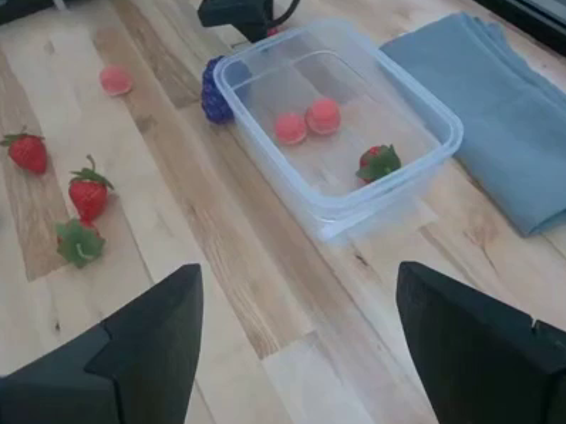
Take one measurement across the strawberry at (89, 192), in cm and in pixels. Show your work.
True size: about 3.9 cm
Opposite edges: (75, 172), (102, 209)
Apparent size = sqrt((102 - 75)^2 + (209 - 172)^2) = 46 px
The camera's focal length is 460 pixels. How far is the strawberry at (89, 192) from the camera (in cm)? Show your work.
Distance = focal length * true size / apparent size = 460 * 3.9 / 46 = 39.0 cm
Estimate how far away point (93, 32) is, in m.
0.567
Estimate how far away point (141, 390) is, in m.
0.066
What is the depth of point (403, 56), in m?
0.459
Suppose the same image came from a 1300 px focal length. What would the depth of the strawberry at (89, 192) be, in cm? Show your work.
Distance = focal length * true size / apparent size = 1300 * 3.9 / 46 = 110.2 cm
